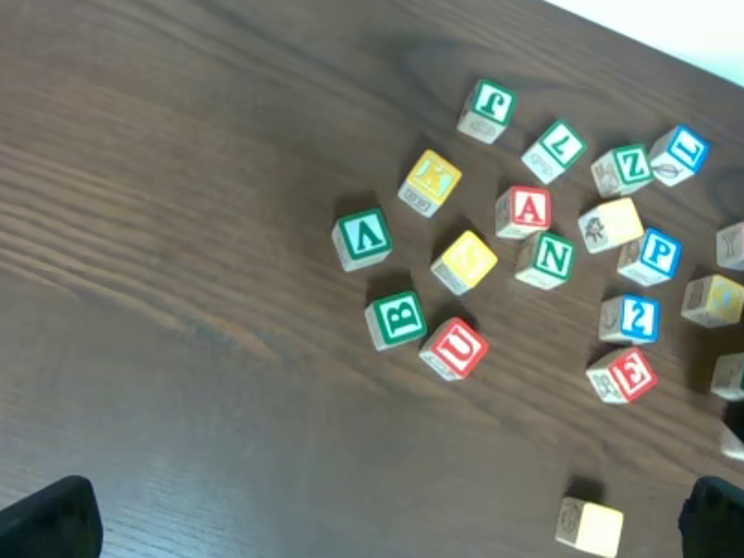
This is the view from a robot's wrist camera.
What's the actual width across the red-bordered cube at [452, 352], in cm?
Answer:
About 3.5 centimeters.
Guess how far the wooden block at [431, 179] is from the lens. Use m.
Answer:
About 0.414 meters.
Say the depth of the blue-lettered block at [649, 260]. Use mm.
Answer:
About 439 millimeters.
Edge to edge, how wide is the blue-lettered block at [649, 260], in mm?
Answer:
About 39 millimeters.
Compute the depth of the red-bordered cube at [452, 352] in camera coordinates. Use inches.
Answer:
About 15.5 inches.
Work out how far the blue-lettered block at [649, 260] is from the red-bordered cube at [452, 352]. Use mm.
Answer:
About 169 millimeters.
